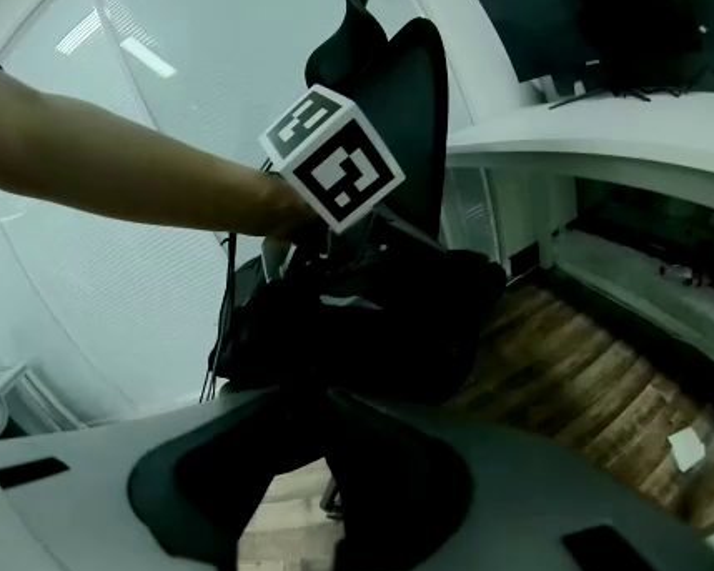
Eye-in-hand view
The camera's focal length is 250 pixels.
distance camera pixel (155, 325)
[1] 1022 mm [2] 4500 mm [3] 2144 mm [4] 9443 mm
1

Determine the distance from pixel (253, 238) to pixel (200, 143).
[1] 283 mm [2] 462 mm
2

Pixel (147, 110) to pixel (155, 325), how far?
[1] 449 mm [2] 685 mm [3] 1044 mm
3

